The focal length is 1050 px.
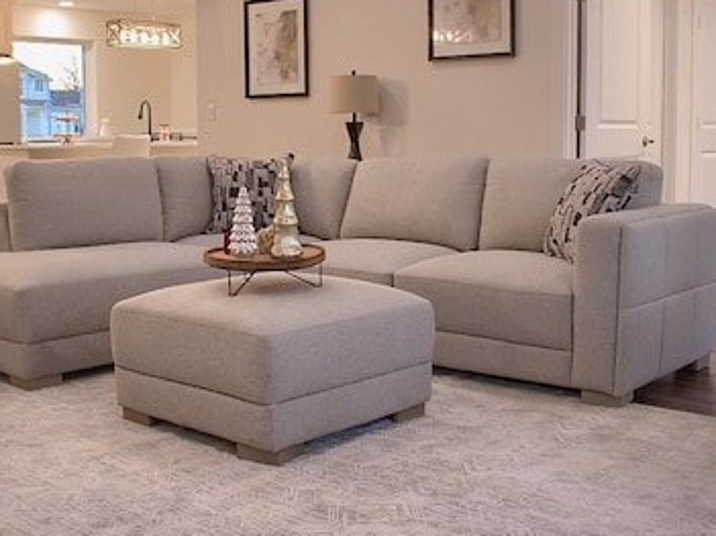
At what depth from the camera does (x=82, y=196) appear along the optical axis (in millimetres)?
4928

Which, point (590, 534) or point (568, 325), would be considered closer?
point (590, 534)

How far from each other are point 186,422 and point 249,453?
11.3 inches

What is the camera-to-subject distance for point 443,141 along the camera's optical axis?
6.61 meters

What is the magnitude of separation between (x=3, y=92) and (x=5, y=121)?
30 centimetres

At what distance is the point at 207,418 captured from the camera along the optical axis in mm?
3360

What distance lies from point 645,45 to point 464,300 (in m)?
3.27

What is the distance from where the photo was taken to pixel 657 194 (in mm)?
4407

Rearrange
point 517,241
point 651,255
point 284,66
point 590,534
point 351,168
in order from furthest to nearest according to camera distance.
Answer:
point 284,66, point 351,168, point 517,241, point 651,255, point 590,534

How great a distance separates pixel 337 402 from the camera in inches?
133

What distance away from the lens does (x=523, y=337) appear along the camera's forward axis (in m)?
4.03

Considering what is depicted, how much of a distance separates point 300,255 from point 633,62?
3680mm

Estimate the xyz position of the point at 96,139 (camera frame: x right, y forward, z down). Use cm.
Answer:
(-278, 1098, -137)

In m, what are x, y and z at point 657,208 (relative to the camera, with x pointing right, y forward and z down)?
(1.19, 4.20, -0.24)

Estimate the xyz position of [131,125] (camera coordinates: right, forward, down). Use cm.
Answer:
(-275, 1254, -173)

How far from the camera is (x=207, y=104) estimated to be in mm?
8033

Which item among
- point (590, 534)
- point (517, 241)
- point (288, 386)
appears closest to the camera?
point (590, 534)

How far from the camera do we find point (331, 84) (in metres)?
6.68

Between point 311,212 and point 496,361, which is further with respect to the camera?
point 311,212

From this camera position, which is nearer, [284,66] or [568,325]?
[568,325]

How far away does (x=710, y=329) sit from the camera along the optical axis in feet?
14.6

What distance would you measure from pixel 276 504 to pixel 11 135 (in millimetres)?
8607

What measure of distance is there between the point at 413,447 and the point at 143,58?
10146mm
